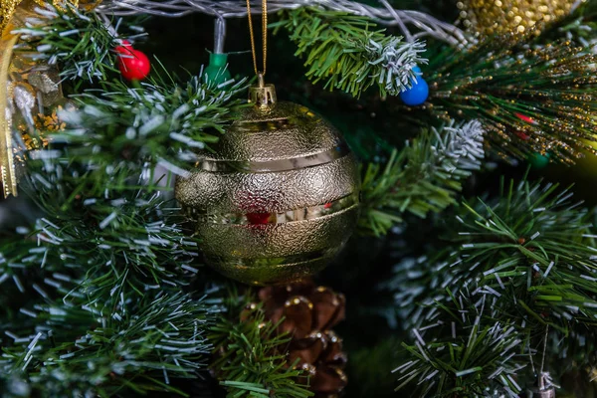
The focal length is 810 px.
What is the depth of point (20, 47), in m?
0.255
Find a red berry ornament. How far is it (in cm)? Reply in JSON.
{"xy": [132, 63], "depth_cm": 27.4}
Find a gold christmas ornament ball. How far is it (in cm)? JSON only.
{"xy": [273, 193], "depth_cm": 25.9}
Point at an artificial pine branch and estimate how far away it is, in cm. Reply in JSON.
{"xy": [148, 123], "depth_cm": 23.2}
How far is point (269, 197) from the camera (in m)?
0.259
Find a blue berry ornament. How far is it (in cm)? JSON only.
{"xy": [416, 91], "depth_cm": 29.7}
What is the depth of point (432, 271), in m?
0.325
